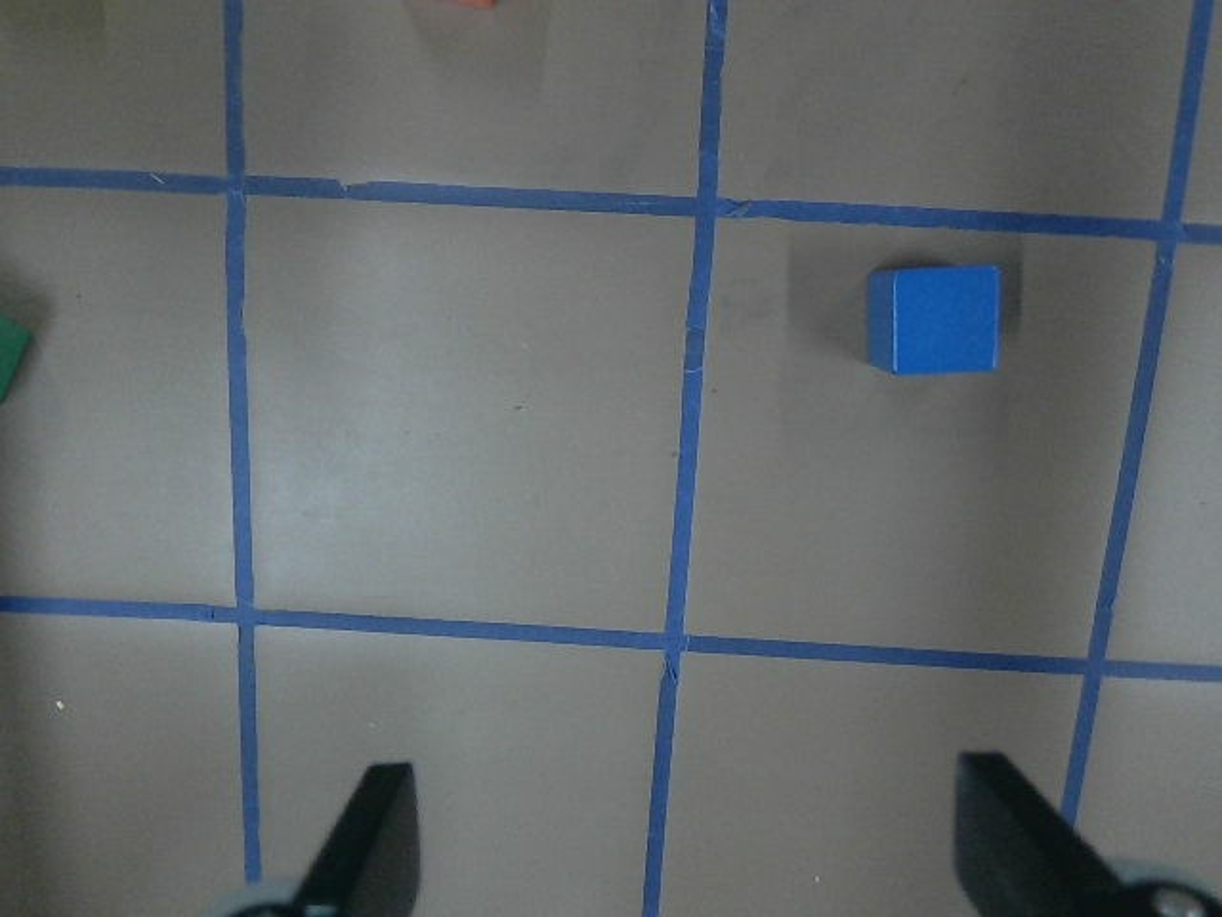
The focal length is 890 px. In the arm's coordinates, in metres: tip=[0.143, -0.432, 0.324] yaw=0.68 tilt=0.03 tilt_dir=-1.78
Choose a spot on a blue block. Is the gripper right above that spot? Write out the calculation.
Blue block: pixel (936, 316)
Going straight down, the gripper lands at: (656, 493)
Gap right in the image ≈ 0.132 m
Gap up in the image ≈ 0.090 m
Image right, in the arm's axes = (cos(yaw), sin(yaw)) = (cos(0.68), sin(0.68)) = (0.778, 0.629)
Image up, in the arm's axes = (-sin(yaw), cos(yaw)) = (-0.629, 0.778)
Move = gap right * image right + gap up * image up = 0.132 * (0.778, 0.629) + 0.090 * (-0.629, 0.778) = (0.046, 0.153) m
Goal = tip + move = (0.143, -0.432) + (0.046, 0.153) = (0.189, -0.279) m
Distance to move = sqrt(0.046^2 + 0.153^2) = 0.160 m
Lined up (within 0.02 m)? 0.160 >= 0.02, so no
